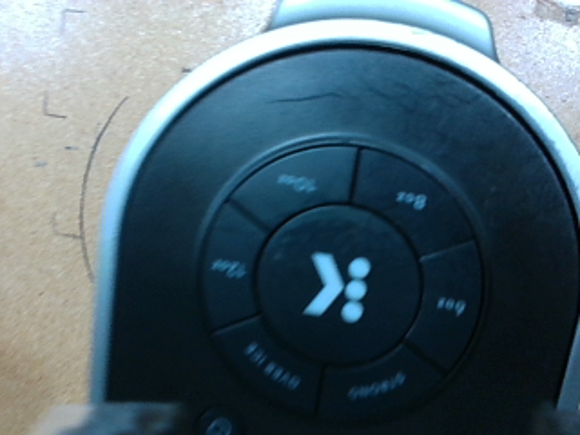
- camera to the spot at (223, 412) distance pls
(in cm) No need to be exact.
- About 14cm from the camera.
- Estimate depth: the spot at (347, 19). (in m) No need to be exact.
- 0.12m or so.
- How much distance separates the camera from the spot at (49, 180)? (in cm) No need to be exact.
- It's about 47cm away.
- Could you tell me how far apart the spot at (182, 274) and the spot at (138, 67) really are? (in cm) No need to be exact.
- About 35cm apart.
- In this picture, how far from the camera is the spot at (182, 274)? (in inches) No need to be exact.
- Depth: 5in.
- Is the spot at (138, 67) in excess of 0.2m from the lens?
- Yep
